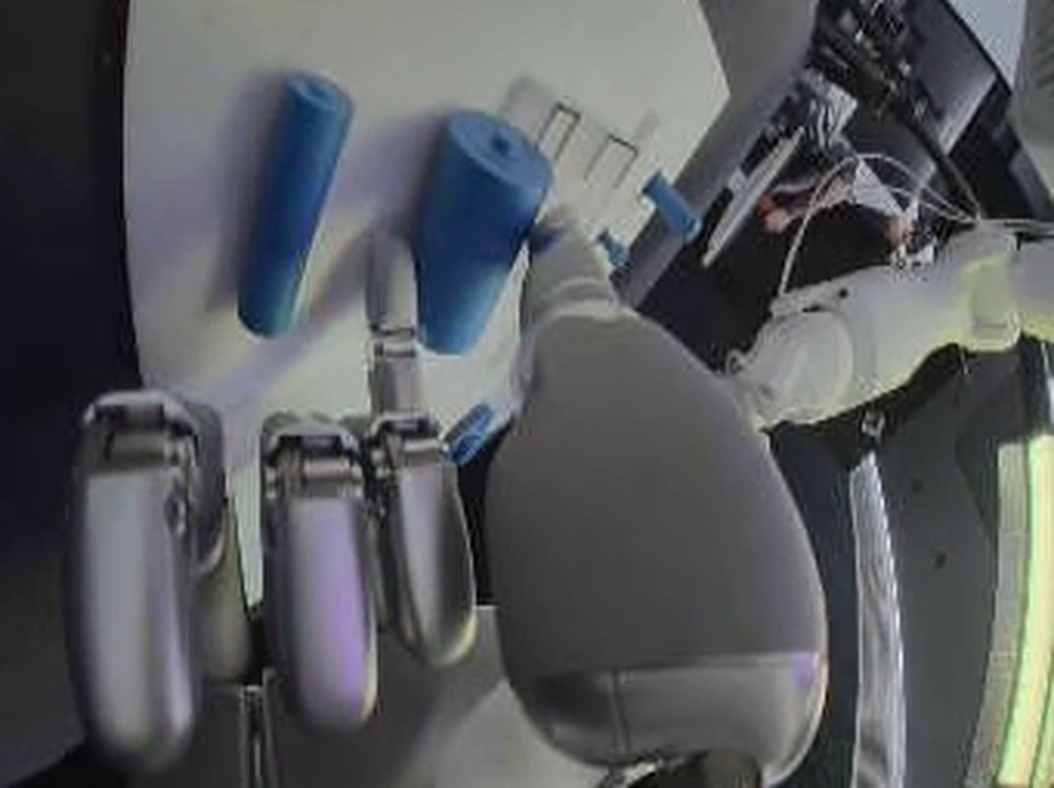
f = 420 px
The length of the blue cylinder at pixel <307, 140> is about 4.9 cm.
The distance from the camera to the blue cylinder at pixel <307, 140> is 7.0 cm.
